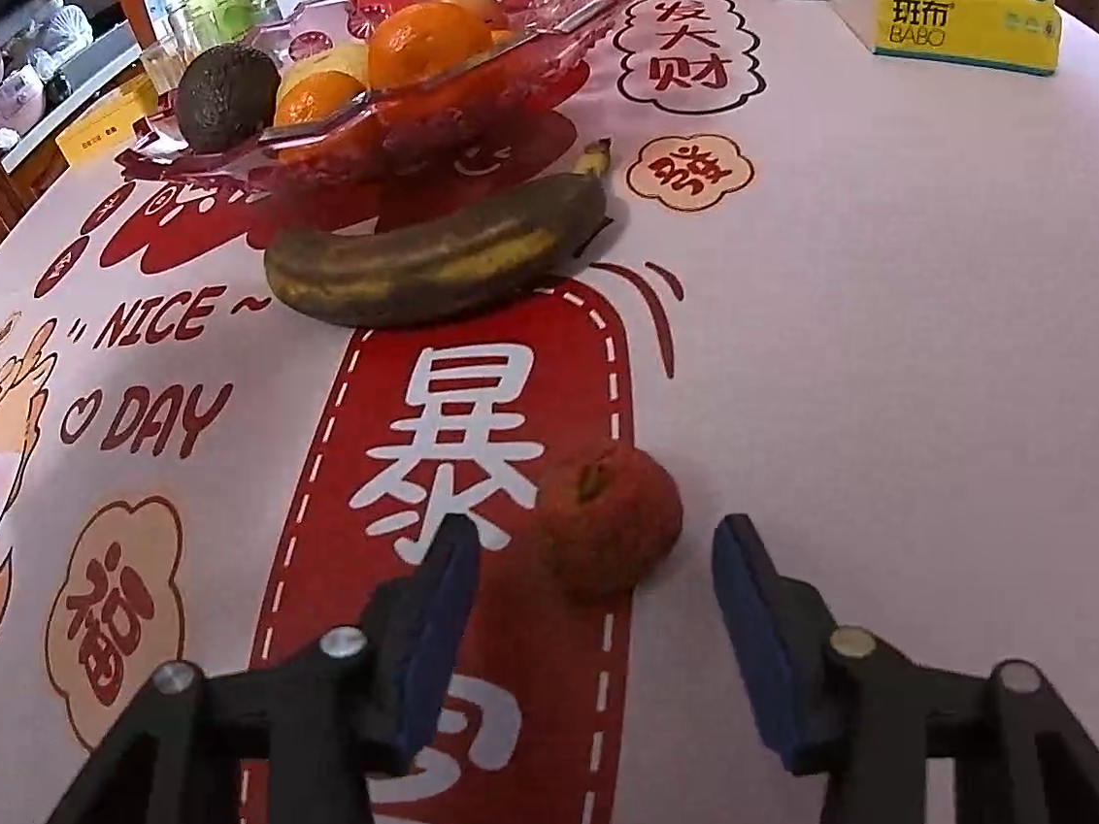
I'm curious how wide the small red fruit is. about 3.0 centimeters
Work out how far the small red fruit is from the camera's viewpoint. about 11.1 centimeters
